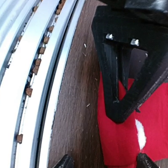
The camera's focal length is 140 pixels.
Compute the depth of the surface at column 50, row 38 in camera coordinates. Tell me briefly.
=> 14.3 cm, roughly.
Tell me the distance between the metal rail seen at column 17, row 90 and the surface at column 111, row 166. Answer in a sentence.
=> It's about 10.6 cm.
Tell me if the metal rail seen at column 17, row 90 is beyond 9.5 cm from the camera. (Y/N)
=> Y
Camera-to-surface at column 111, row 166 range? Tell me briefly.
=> Estimated at 10.6 cm.
